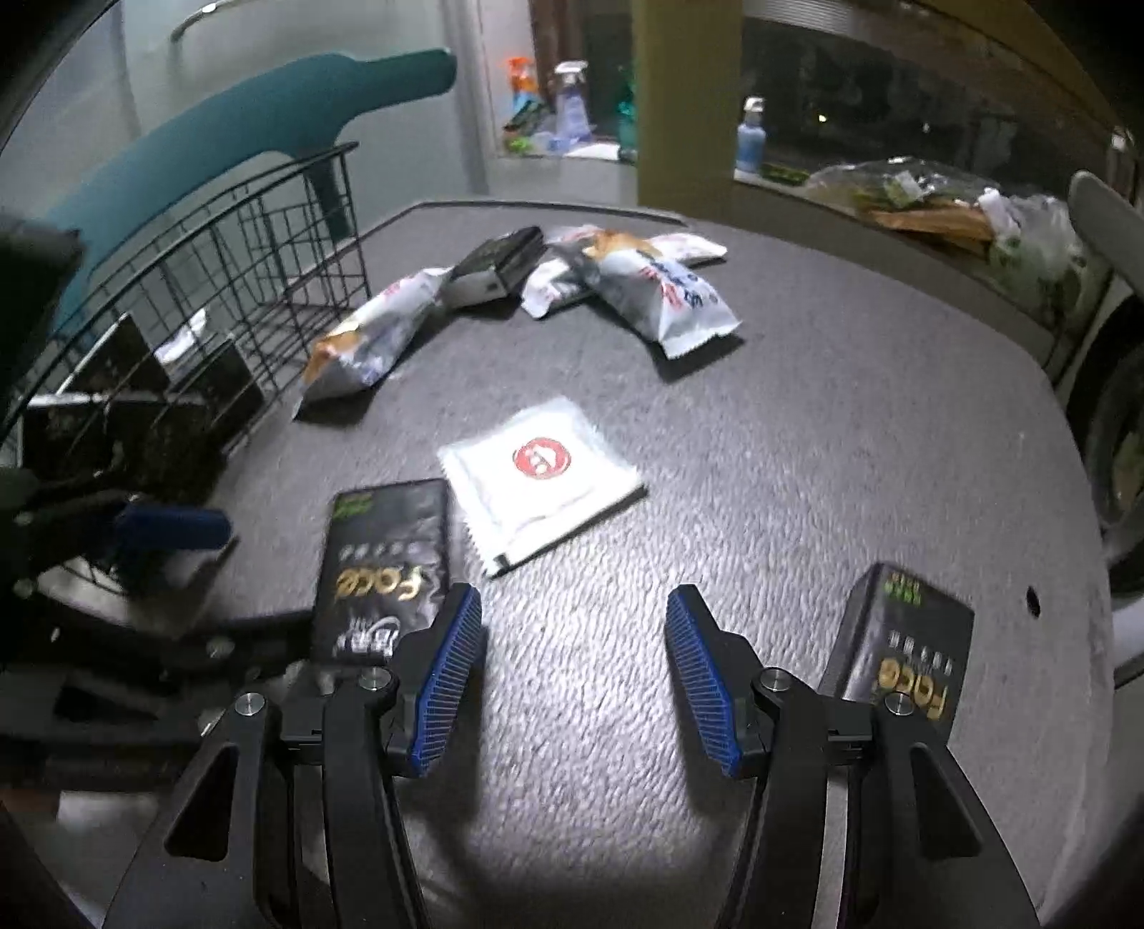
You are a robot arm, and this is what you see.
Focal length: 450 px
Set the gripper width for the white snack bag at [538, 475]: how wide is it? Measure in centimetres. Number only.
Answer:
6.5
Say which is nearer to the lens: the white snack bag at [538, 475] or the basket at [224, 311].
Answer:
white snack bag
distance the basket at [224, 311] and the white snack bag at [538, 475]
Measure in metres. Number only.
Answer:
0.788
